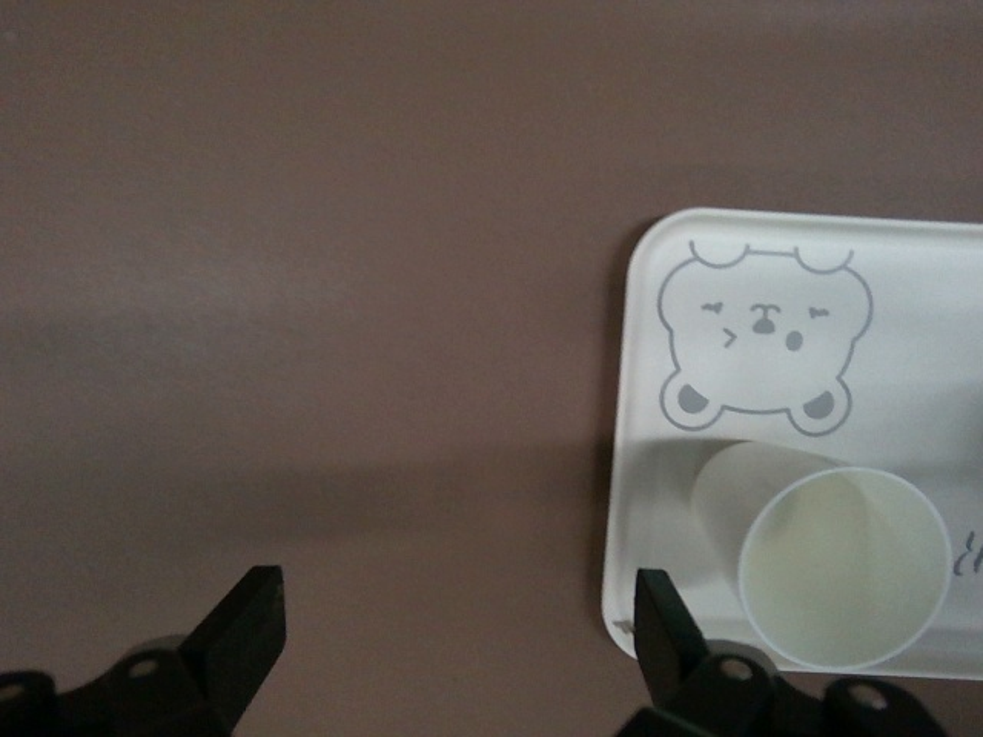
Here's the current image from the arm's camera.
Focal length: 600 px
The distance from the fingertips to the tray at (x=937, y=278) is 0.274 metres.
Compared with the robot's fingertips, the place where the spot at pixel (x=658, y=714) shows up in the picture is lower.
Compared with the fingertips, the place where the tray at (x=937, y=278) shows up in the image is higher.
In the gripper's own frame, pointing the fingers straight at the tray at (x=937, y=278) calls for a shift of 0.221 metres to the right and 0.098 metres up.
